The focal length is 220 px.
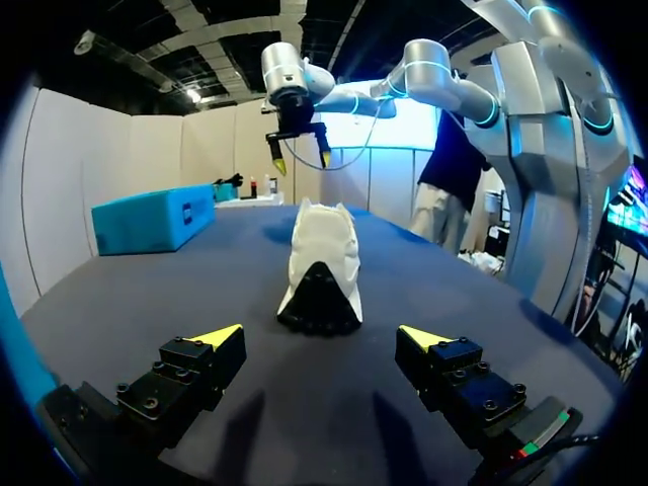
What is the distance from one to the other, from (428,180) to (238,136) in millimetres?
2183

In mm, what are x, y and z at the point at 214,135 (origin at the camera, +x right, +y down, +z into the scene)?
(-1352, -1413, 2162)

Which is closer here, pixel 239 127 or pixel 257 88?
pixel 239 127

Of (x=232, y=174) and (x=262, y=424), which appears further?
(x=232, y=174)

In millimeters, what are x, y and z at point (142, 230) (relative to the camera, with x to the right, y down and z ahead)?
(-429, -42, 376)

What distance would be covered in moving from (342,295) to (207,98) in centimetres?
645.7

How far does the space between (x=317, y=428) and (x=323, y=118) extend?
2122mm

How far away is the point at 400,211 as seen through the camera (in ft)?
6.213

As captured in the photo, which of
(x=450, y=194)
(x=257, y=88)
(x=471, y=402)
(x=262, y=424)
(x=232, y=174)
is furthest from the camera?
(x=257, y=88)

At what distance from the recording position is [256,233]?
1.852 ft

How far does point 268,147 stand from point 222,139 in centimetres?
64.9

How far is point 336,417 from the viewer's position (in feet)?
0.383

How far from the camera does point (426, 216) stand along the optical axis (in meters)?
1.118

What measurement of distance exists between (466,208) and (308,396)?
50.73 inches

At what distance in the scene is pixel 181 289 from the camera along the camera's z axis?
0.878 feet

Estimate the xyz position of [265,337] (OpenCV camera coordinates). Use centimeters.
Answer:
(-5.7, 9.0, 19.8)

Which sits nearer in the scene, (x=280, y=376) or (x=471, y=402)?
(x=471, y=402)

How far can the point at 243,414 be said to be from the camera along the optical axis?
11.2 cm

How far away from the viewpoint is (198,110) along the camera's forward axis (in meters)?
4.210

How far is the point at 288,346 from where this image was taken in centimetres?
18.8

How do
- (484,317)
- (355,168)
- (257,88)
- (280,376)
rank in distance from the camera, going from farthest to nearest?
(257,88) > (355,168) > (484,317) > (280,376)

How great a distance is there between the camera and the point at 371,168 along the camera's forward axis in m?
1.989

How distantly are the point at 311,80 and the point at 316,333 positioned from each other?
1.851 feet
